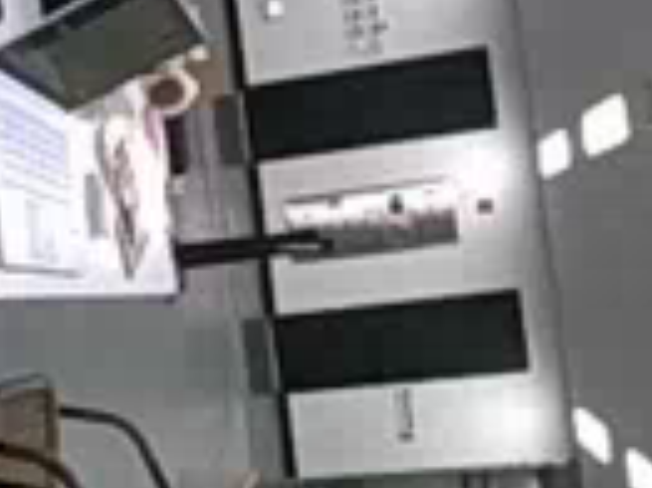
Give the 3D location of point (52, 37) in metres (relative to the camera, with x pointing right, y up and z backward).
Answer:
(-0.323, 0.247, -1.253)

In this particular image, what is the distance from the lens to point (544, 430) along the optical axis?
819.7 centimetres

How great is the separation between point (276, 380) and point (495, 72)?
2.65 meters

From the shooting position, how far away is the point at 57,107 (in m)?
1.49

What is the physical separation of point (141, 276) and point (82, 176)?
14.09 inches

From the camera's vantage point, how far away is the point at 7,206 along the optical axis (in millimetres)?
1215

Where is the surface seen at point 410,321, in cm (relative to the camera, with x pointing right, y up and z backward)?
(55.6, -55.6, -812.0)

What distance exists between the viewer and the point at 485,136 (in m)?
7.96

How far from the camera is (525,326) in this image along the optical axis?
26.731ft

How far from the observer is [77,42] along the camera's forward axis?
1298 millimetres

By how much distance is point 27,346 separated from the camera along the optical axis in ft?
11.54

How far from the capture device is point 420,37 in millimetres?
7883

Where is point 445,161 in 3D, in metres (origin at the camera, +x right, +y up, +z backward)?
(0.775, 0.571, -7.967)

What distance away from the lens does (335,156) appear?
7.95m

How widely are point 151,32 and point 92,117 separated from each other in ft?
1.17
